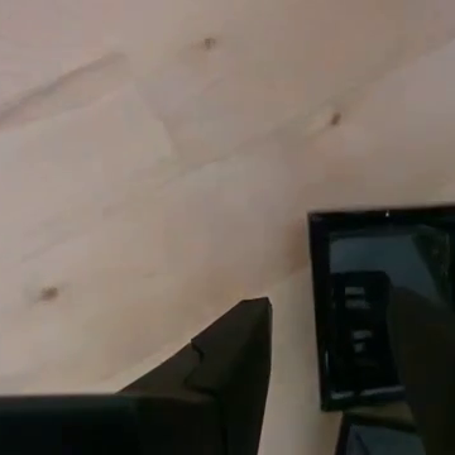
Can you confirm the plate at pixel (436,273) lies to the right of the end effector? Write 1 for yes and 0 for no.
1
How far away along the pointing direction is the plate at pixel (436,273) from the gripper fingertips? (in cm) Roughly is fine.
3
